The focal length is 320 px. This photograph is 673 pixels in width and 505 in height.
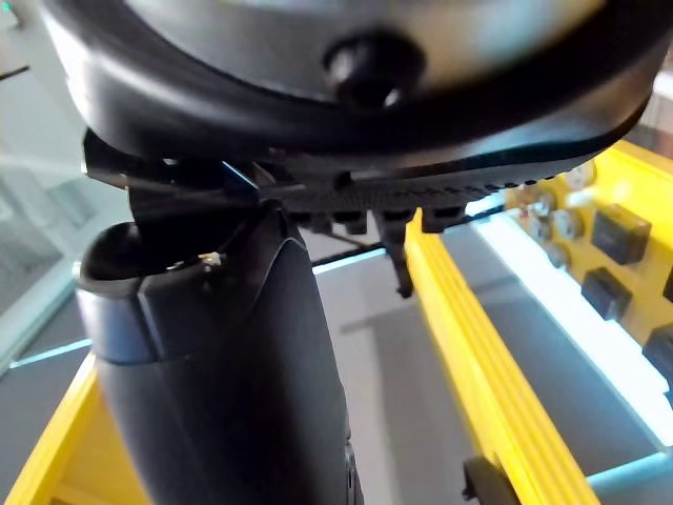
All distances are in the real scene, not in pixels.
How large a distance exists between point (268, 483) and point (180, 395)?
28 mm

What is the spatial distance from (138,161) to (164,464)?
0.059 m

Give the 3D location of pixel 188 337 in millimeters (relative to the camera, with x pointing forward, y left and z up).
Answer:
(55, 27, -14)

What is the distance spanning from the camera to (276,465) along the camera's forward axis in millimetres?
66

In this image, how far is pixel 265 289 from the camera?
6.5 centimetres

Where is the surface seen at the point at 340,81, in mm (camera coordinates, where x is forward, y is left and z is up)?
(49, 0, 27)

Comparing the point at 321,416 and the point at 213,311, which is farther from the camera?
the point at 321,416

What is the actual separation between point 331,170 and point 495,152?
0.104 feet

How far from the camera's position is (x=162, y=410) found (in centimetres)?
5.7

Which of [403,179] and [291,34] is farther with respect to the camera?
[403,179]

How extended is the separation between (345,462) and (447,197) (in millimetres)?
81

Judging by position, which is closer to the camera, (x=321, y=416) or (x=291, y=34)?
(x=291, y=34)

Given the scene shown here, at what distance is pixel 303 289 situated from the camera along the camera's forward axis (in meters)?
0.083

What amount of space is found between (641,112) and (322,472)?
4.18 inches

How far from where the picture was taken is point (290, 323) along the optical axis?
7.2 centimetres

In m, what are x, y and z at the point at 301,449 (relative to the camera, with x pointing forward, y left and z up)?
(0.071, 0.009, -0.043)

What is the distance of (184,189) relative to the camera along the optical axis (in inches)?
2.55

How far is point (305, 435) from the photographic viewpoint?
72mm

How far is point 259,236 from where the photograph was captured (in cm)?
6.6

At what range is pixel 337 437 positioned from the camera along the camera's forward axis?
0.088m

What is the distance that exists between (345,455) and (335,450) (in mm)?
12
